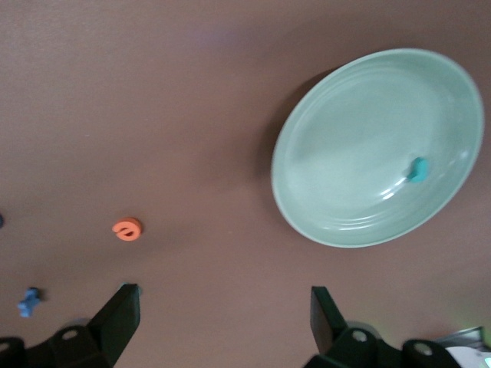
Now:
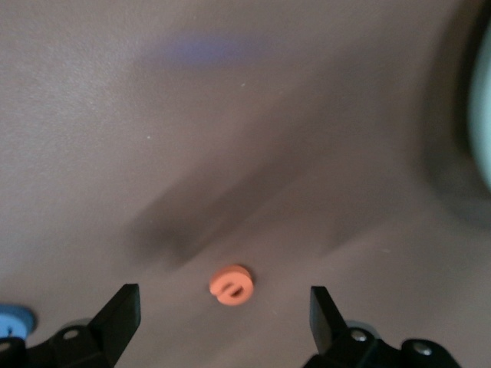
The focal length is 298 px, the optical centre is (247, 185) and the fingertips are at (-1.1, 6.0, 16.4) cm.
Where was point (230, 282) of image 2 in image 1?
[125, 227]
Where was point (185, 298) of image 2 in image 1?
[96, 230]
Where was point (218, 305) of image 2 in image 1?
[116, 238]
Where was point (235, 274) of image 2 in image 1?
[129, 223]
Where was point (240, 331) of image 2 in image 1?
[129, 257]
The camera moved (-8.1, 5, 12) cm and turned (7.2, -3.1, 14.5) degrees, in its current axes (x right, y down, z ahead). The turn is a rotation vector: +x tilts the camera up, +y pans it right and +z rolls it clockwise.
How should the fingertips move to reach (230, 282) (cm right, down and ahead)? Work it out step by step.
Same point in image 1: (125, 227)
Lens distortion: small
Without the rotation = (125, 227) rotated by (-7.2, 3.1, -14.5) degrees = (159, 292)
Shift in x = 159 - 230 = -71 px
Pixels from centre = 159 - 247 = -88 px
Depth = (focal length * move right - pixels from centre * move ahead) / shift = (298 * (-8.1) - (-88) * 12) / (-71) = (-2413.8 - (-1056)) / (-71) = -1357.8 / (-71) = 19.1 cm
Right of the camera = (x - centre x) * depth / focal length = (230 - 247) * 19.1 / 298 = -1.1 cm
Down from the camera = (y - centre y) * depth / focal length = (282 - 185) * 19.1 / 298 = 6.2 cm
From the fingertips = (right, down, depth) - fingertips = (-1.1, 6.2, 19.1) - (-1.1, 6.0, 16.4) = (0.0, 0.2, 2.7) cm
Between the fingers? no
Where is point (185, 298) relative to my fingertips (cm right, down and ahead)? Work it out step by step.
Same point in image 1: (96, 230)
Lens distortion: small
Without the rotation = (96, 230) rotated by (-7.2, 3.1, -14.5) degrees = (132, 302)
Shift in x = 132 - 185 = -53 px
Pixels from centre = 132 - 247 = -115 px
Depth = (focal length * move right - pixels from centre * move ahead) / shift = (298 * (-8.1) - (-115) * 12) / (-53) = (-2413.8 - (-1380)) / (-53) = -1033.8 / (-53) = 19.5 cm
Right of the camera = (x - centre x) * depth / focal length = (185 - 247) * 19.5 / 298 = -4.1 cm
Down from the camera = (y - centre y) * depth / focal length = (298 - 185) * 19.5 / 298 = 7.4 cm
From the fingertips = (right, down, depth) - fingertips = (-4.1, 7.4, 19.5) - (-1.1, 6.0, 16.4) = (-3.0, 1.4, 3.1) cm
Between the fingers? no
